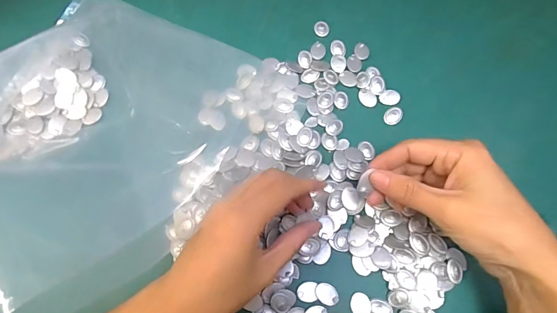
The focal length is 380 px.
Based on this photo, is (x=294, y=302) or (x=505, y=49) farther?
(x=505, y=49)

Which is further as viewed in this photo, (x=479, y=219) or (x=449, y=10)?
(x=449, y=10)

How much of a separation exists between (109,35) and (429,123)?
0.317m

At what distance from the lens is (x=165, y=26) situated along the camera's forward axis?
374 millimetres

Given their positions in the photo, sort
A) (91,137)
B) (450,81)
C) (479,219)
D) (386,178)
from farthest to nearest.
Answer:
1. (450,81)
2. (91,137)
3. (386,178)
4. (479,219)

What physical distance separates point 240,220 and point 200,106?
0.154 m

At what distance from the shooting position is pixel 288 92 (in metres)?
0.356

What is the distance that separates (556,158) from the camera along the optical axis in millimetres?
349

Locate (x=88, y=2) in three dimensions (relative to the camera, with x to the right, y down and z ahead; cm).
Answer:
(-18.9, -15.4, 37.5)

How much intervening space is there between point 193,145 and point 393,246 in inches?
7.53

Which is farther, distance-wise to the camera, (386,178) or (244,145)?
(244,145)

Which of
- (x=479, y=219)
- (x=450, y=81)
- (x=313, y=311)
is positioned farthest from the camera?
(x=450, y=81)

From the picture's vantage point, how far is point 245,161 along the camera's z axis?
0.334m

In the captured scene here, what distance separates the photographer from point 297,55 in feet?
1.219

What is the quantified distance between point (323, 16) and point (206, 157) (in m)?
0.195

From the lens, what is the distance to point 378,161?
0.270 m

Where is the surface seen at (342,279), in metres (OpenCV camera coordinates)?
(0.052, 0.099, 0.303)

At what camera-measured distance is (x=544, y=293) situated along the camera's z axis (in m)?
0.220

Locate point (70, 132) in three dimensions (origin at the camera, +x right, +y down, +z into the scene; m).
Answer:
(-0.188, -0.021, 0.338)

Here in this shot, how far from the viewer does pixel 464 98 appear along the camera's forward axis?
0.368 metres

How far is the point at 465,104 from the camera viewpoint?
367 mm

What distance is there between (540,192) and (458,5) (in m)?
0.207

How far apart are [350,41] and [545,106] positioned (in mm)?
198
